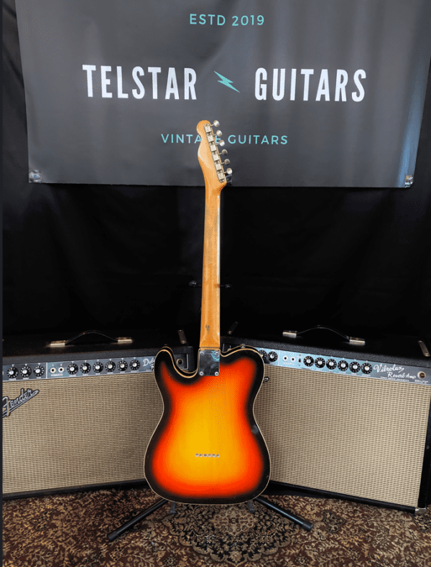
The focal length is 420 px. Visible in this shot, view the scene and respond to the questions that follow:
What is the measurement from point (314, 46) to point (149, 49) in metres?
0.63

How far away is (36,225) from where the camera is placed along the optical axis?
5.78 ft

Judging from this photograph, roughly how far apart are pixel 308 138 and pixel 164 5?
0.74 metres

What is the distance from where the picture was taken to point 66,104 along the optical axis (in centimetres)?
163

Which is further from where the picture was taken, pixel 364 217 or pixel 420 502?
pixel 364 217

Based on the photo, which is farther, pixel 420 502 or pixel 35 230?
pixel 35 230

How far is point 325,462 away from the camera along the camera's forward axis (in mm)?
1538

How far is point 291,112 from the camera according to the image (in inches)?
65.4

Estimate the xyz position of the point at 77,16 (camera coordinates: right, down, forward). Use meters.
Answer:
(-0.52, -1.00, 1.57)

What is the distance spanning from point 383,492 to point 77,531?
108cm

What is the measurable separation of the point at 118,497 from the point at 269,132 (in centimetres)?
153

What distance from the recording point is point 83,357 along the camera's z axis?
149cm

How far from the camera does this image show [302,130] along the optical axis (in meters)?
1.67

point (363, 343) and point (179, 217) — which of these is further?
point (179, 217)

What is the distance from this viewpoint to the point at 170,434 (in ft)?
4.37

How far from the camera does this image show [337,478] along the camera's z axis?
1.53 m

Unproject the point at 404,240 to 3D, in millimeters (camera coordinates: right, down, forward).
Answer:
(798, -183, 1768)

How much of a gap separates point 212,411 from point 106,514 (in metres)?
0.59

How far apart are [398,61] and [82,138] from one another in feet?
4.11

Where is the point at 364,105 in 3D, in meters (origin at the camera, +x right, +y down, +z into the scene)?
(0.58, -0.70, 1.64)

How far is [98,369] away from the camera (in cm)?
150
